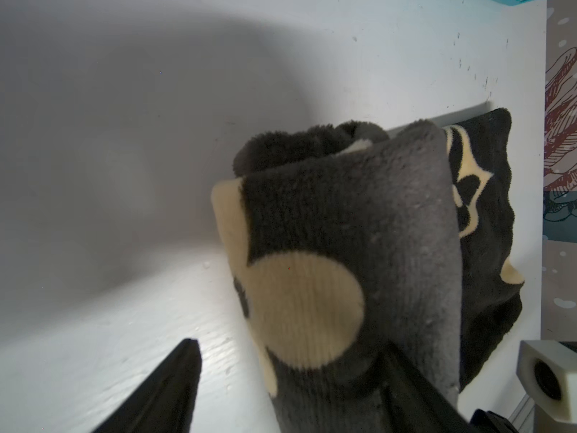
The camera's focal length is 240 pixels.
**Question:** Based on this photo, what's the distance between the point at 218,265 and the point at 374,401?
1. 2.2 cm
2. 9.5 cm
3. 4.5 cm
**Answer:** 2

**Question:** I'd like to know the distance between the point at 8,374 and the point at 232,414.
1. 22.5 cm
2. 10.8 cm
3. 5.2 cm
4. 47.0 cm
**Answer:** 2

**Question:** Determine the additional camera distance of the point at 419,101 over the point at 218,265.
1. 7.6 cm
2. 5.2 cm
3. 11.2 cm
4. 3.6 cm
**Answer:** 1

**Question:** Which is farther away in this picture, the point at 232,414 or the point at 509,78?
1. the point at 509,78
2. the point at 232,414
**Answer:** 1

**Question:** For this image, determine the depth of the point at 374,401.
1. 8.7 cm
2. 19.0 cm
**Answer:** 1

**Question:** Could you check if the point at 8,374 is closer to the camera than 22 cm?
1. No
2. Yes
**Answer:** 2

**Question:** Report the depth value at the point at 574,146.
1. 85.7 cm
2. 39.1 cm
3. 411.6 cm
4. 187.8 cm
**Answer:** 2

